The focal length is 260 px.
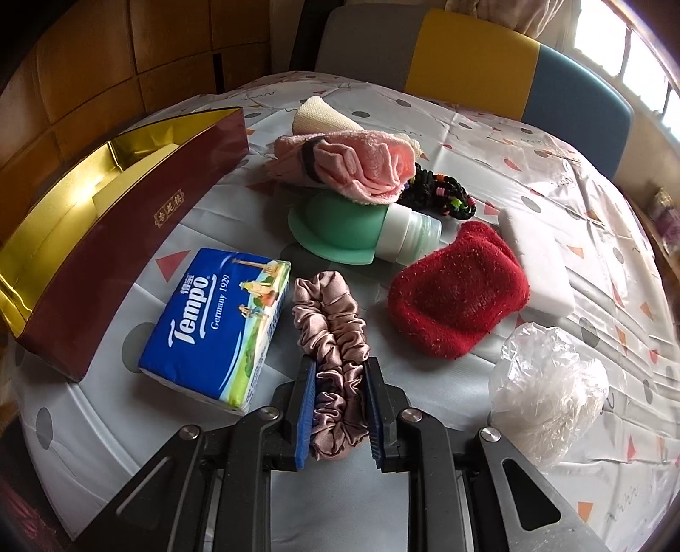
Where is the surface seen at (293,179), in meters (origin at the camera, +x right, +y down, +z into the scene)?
(-0.034, -0.089, 0.183)

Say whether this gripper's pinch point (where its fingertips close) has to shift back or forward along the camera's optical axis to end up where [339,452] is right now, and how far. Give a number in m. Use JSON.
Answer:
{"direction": "back", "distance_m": 0.034}

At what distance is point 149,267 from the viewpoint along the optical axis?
5.71 inches

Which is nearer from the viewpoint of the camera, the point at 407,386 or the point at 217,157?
the point at 407,386

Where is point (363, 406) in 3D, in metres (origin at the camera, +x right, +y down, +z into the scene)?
(0.011, 0.047, 0.103)

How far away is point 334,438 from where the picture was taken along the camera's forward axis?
0.320 feet

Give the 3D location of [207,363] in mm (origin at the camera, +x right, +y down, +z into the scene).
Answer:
(-52, 27, 91)

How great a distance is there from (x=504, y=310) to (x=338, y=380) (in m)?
0.098

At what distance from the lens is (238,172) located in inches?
8.17

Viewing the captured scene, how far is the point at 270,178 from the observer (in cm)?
20.3

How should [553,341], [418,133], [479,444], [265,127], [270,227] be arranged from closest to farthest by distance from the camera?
[479,444]
[553,341]
[270,227]
[265,127]
[418,133]

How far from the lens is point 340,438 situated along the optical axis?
0.319 ft

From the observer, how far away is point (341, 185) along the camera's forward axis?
4.96 inches

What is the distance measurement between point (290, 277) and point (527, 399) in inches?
5.41

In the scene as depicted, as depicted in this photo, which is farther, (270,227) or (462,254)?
(270,227)

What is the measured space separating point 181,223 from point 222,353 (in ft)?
0.434

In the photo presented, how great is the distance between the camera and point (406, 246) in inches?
5.58

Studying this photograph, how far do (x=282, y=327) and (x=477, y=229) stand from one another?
122 millimetres

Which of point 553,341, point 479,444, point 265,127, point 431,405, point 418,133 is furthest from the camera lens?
point 418,133

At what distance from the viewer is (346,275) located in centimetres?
15.5

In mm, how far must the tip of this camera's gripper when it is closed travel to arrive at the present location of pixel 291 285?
54

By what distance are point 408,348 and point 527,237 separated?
14.2cm

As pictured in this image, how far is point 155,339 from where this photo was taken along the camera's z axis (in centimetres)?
9.3

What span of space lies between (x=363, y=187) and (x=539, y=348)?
11.4cm

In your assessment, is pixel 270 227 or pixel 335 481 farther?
pixel 270 227

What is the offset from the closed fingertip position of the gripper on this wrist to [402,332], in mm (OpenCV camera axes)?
(32, -18, 3)

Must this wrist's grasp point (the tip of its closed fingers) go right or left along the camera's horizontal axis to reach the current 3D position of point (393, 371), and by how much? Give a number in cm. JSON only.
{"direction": "right", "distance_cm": 2.7}
